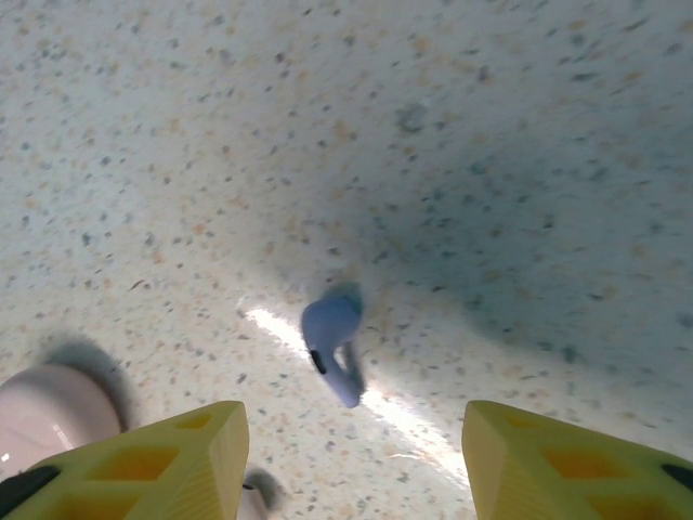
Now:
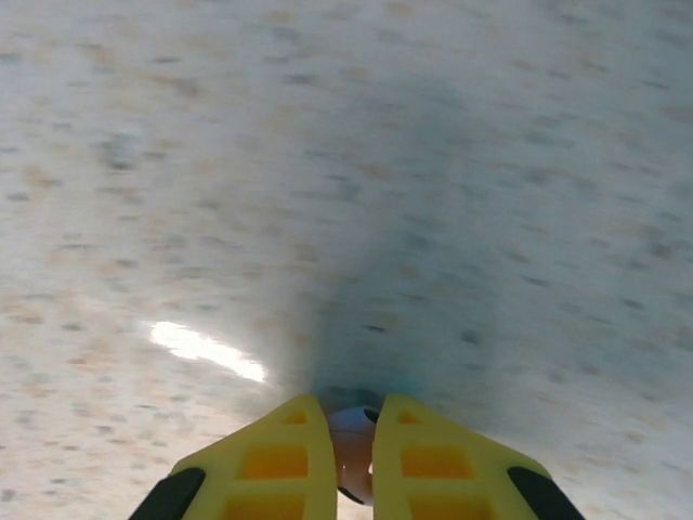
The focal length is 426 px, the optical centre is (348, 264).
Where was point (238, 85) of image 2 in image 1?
[525, 76]
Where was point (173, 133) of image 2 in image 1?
[460, 109]
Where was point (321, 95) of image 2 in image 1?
[594, 91]
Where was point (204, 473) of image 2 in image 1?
on the gripper
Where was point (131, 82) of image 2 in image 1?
[437, 66]
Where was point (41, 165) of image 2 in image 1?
[349, 121]
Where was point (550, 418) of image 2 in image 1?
out of view
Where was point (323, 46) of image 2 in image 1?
[607, 50]
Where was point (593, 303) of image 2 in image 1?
out of view
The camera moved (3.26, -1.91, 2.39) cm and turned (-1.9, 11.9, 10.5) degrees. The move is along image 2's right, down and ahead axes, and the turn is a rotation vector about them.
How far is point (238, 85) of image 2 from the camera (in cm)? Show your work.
Same point in image 1: (525, 76)
Lens distortion: small
Without the rotation = (525, 76) rotated by (1.9, -11.9, -10.5) degrees = (394, 49)
Parallax in x = 394 - 238 = 156 px
Pixels from centre = 394 - 348 = 46 px
Depth = (focal length × move right - pixels from centre × move ahead) / parallax = (426 × 3.26 - 46 × 2.39) / 156 = (1388.76 - 109.94) / 156 = 1278.82 / 156 = 8.2 cm
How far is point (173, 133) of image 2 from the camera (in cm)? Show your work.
Same point in image 1: (460, 109)
Lens distortion: small
Without the rotation = (460, 109) rotated by (1.9, -11.9, -10.5) degrees = (340, 87)
Parallax in x = 340 - 173 = 167 px
Pixels from centre = 340 - 348 = -8 px
Depth = (focal length × move right - pixels from centre × move ahead) / parallax = (426 × 3.26 - (-8) × 2.39) / 167 = (1388.76 - (-19.12)) / 167 = 1407.88 / 167 = 8.4 cm
